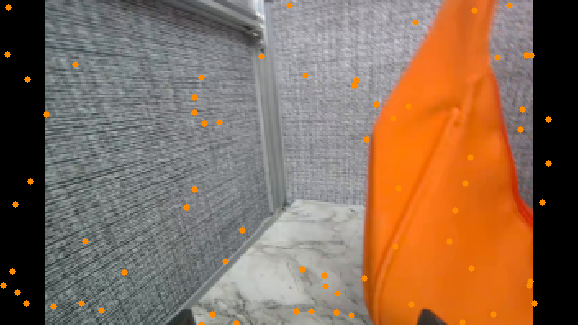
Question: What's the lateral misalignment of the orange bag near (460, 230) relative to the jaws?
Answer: Right 94 millimetres

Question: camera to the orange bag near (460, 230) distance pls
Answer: 132 millimetres

